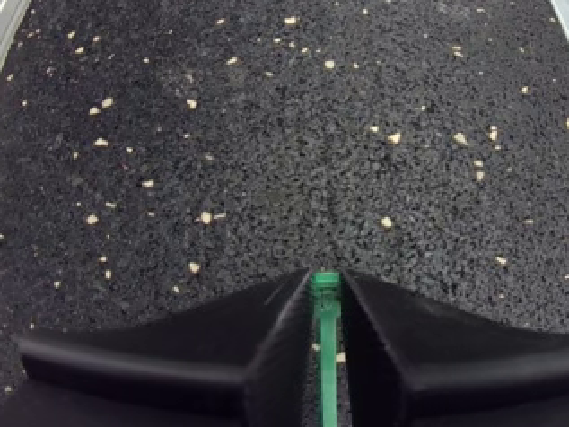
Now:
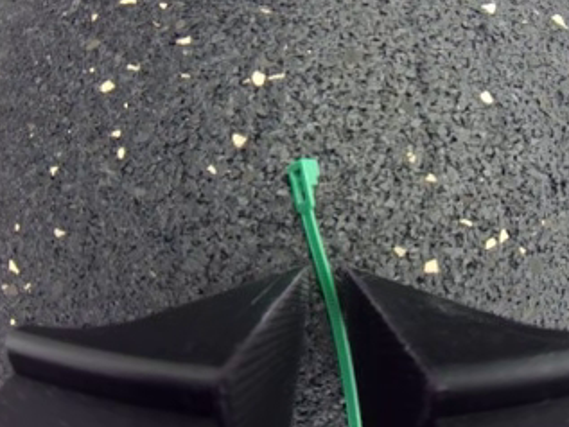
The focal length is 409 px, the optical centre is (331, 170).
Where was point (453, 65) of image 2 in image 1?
[359, 197]
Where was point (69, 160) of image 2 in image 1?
[68, 277]
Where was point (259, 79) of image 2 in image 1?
[206, 218]
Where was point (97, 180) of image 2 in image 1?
[92, 294]
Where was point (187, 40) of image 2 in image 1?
[150, 183]
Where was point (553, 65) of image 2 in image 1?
[450, 183]
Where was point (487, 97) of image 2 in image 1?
[387, 222]
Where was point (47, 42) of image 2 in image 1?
[39, 173]
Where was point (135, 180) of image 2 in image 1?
[120, 296]
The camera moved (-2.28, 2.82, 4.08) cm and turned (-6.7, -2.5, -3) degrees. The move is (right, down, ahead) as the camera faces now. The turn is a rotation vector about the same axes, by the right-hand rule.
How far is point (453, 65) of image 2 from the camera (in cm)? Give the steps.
Same point in image 1: (359, 197)
Lens distortion: too large to triangulate
Depth ≈ 13.3 cm
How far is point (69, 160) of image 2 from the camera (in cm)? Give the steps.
Same point in image 1: (68, 277)
Lens distortion: too large to triangulate
Depth ≈ 12.4 cm
